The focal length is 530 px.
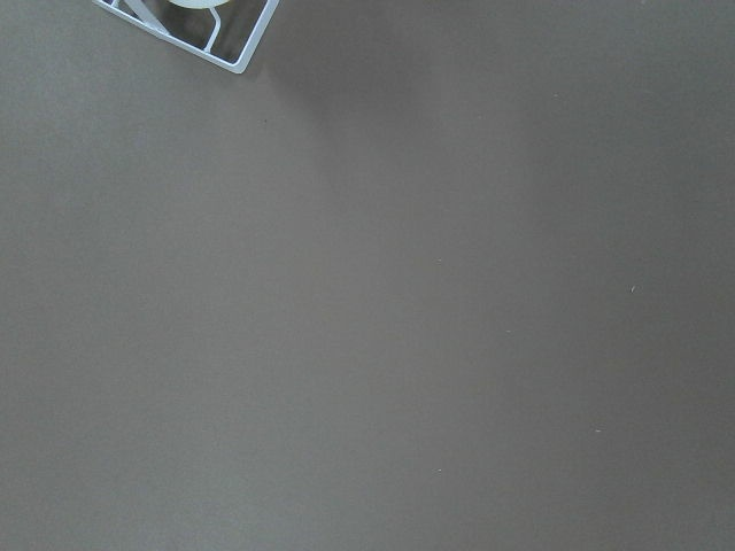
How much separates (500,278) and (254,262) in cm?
17.5

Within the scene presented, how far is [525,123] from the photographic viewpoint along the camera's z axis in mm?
378

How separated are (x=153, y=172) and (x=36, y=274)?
0.12 meters

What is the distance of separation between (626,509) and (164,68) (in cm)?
45.4

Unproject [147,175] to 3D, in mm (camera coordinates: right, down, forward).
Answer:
(-162, -76, 391)

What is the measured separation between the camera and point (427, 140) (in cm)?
38.1

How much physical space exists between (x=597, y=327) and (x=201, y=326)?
11.00 inches

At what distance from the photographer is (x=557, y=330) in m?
0.37

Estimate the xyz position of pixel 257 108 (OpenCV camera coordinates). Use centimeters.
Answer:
(-8.0, -12.4, 38.9)

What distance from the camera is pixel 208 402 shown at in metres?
0.38

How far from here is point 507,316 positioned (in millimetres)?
374

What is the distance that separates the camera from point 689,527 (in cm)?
36.2

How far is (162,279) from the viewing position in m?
0.39

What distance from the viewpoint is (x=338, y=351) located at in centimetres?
37.9

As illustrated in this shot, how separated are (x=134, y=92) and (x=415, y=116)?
207 millimetres

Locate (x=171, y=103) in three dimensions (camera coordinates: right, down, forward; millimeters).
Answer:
(-144, -129, 392)

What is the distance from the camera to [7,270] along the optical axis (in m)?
0.39

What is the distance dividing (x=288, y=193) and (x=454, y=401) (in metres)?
0.19

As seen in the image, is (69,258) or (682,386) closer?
(682,386)

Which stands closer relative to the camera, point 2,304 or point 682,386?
point 682,386
